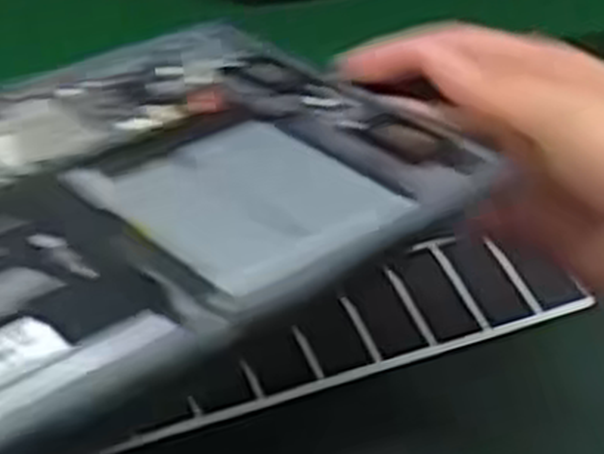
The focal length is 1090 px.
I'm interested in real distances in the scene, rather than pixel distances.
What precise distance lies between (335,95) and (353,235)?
92mm

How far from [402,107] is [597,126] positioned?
0.073 metres

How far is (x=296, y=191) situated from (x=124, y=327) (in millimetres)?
84

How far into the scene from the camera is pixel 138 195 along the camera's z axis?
0.343m

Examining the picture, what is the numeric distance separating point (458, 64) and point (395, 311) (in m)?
0.147

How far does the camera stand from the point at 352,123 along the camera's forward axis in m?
0.387

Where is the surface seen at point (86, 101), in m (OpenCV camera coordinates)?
(-0.081, -0.047, 0.400)

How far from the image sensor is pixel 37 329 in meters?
0.287

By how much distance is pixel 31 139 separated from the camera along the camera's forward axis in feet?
1.229

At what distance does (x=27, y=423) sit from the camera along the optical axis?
0.264 m

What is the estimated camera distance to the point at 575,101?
1.163 feet

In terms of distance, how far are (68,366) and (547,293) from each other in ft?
0.894

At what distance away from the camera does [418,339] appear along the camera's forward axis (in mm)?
480

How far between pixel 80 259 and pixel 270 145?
0.087 m

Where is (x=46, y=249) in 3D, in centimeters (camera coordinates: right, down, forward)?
(-7.6, 0.6, 31.9)

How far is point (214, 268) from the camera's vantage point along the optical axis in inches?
12.23

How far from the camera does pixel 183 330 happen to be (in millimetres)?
288

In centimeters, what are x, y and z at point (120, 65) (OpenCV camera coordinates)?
(-7.3, -6.4, 42.8)
